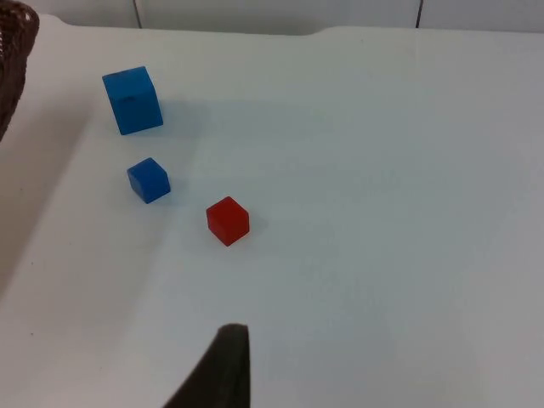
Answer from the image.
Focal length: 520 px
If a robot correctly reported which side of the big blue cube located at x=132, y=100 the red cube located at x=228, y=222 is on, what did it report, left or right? right
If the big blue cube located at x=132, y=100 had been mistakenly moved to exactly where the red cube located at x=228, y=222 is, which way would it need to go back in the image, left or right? left
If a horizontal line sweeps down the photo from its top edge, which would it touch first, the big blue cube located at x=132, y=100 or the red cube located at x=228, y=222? the big blue cube
